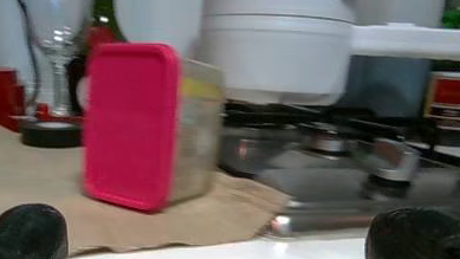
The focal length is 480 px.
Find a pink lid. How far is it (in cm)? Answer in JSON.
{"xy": [129, 130], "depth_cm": 27.3}
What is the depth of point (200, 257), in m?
0.222
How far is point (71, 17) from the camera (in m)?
0.591
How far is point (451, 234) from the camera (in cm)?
7.7
